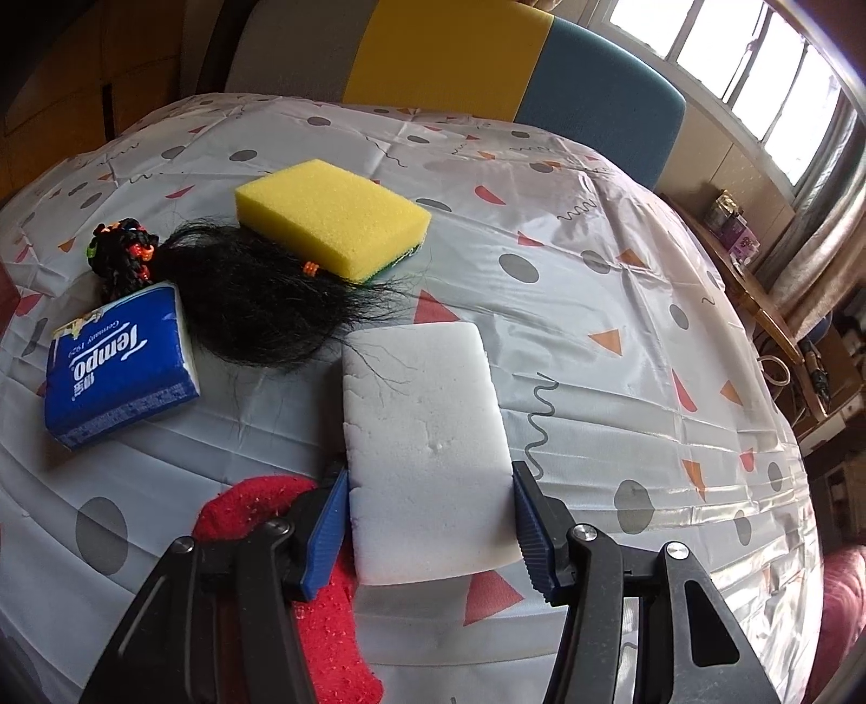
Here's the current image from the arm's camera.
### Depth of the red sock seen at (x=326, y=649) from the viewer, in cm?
around 6.4cm

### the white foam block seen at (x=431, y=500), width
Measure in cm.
around 5.4cm

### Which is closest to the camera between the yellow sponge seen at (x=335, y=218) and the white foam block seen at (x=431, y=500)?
the white foam block

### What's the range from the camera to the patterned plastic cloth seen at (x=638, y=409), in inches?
around 7.0in

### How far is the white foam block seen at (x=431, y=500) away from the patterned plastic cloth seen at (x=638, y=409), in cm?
around 15.1cm

